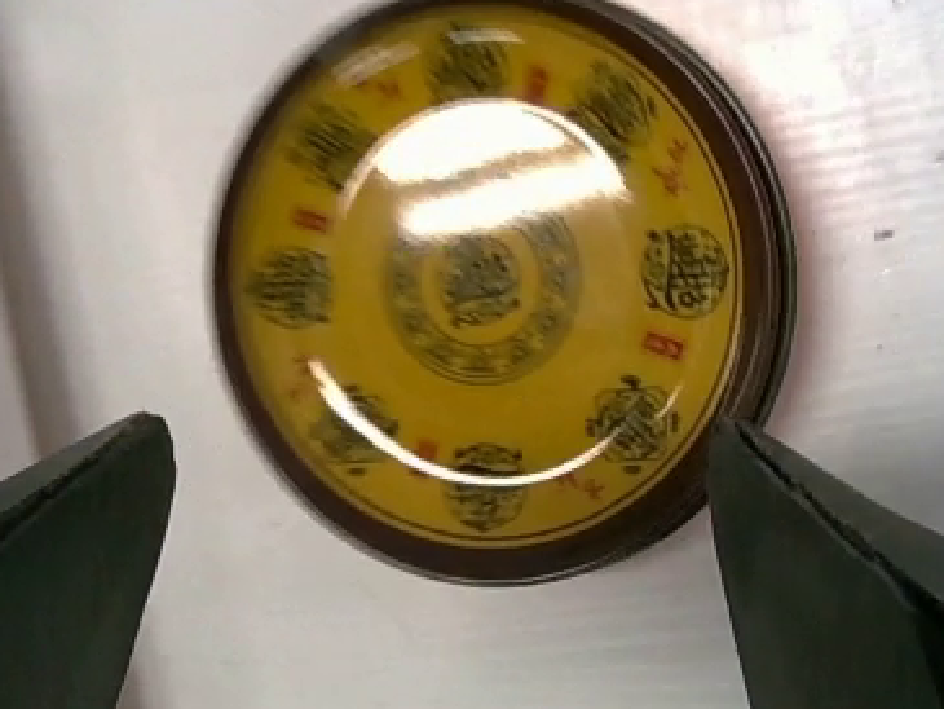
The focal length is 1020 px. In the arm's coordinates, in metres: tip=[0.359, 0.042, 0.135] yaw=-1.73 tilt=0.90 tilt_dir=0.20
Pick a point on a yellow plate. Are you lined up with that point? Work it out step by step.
Yellow plate: pixel (500, 275)
Where the gripper would land if lowered straight down: (640, 369)
Error right in the image ~ -0.038 m
Error up in the image ~ 0.023 m
Image right, in the arm's axes = (cos(yaw), sin(yaw)) = (cos(-1.73), sin(-1.73)) = (-0.159, -0.987)
Image up, in the arm's axes = (-sin(yaw), cos(yaw)) = (0.987, -0.159)
Move = error right * image right + error up * image up = -0.038 * (-0.159, -0.987) + 0.023 * (0.987, -0.159) = (0.029, 0.034) m
Goal = tip + move = (0.359, 0.042) + (0.029, 0.034) = (0.388, 0.076) m
Distance to move = sqrt(0.029**2 + 0.034**2) = 0.045 m
Lined up (within 0.02 m)? 0.045 >= 0.02, so no
